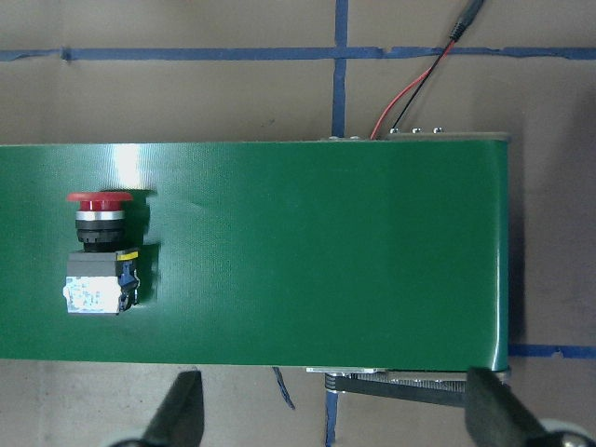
Input: Can you tell how far pixel (45, 126) is from the camera?
Output: 370 mm
Input: distance camera pixel (47, 304)
Output: 300 mm
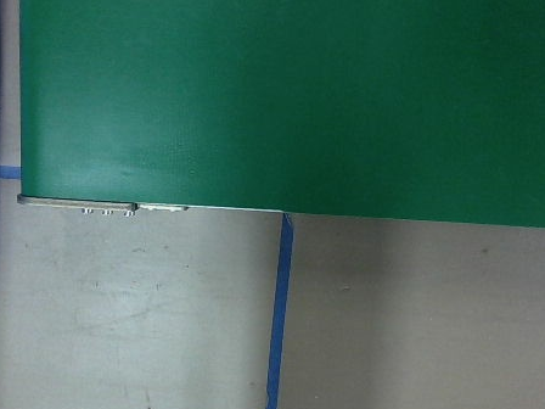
Input: Can you tell how far pixel (483, 340) is from the camera?
Output: 481 mm
Input: distance camera pixel (358, 320)
Output: 476 mm
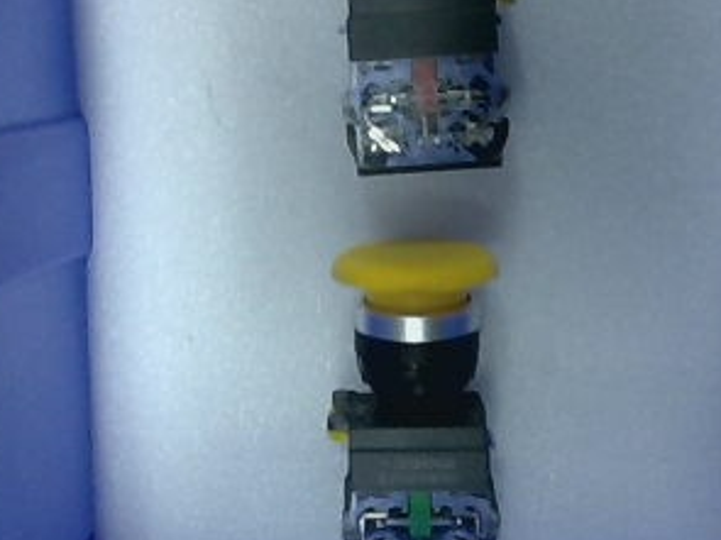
Input: Can you tell how far pixel (380, 130) is from the camera?
Output: 249 mm
Input: distance camera pixel (558, 394)
Output: 290 mm
